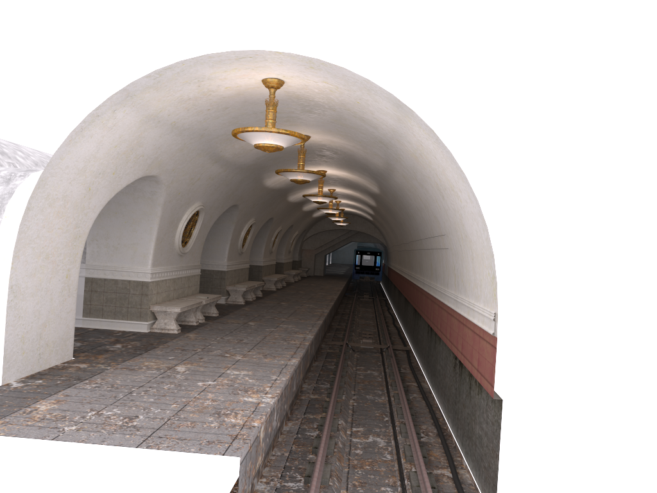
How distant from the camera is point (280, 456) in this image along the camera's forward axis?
7686 millimetres

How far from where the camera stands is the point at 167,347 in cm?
952

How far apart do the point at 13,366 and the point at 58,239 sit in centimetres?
169

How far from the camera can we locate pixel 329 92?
7.66 m

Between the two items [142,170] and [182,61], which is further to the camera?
[142,170]

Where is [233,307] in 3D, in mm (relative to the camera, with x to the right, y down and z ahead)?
(-2651, 1717, 15940)

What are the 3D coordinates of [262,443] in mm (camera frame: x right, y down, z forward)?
(-694, 2075, 6005)

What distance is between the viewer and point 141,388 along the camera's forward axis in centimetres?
687

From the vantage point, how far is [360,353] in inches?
648

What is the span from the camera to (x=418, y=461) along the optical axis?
7542 millimetres

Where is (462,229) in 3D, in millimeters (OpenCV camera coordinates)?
(1837, -234, 7815)

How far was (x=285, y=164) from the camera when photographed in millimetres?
14333

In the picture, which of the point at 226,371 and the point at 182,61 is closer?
the point at 182,61

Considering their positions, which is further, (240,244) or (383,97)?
(240,244)

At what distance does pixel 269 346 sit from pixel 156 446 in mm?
5222

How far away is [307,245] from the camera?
36.3 metres

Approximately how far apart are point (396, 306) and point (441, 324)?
15.7 meters

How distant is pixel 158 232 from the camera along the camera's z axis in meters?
10.9

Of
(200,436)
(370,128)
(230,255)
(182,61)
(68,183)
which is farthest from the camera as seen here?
(230,255)

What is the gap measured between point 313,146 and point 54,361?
6.79 m

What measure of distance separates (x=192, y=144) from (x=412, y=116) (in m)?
4.43

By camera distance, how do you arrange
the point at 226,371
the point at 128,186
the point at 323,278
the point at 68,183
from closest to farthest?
the point at 68,183, the point at 226,371, the point at 128,186, the point at 323,278

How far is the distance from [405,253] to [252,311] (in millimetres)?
6943
